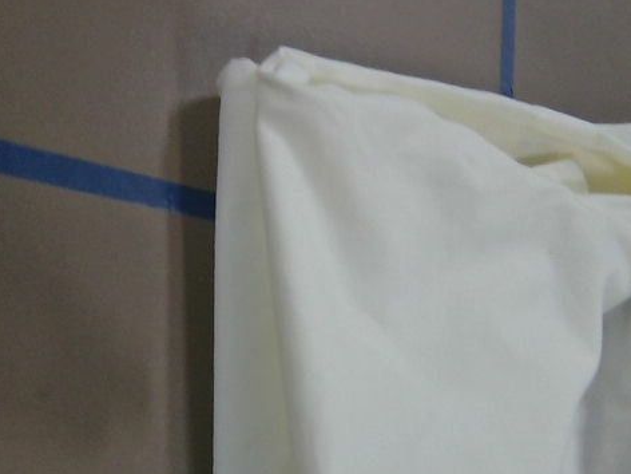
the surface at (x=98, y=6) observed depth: 0.205m
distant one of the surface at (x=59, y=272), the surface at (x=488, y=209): the surface at (x=488, y=209)
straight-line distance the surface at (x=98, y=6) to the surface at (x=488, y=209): 0.157m
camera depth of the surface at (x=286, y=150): 0.206m
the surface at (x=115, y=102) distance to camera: 0.205m
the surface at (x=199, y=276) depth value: 0.214m
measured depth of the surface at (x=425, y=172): 0.228m
